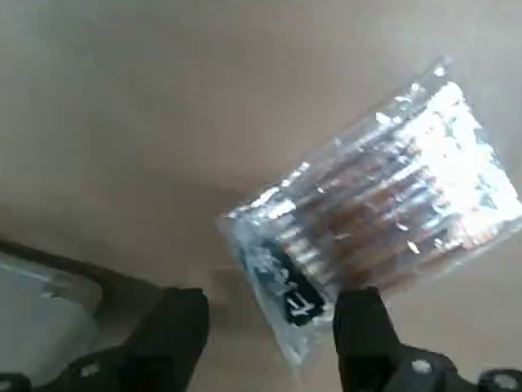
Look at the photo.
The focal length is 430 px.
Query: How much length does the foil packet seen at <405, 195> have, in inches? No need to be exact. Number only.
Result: 4
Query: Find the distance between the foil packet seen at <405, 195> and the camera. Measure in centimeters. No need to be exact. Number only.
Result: 17
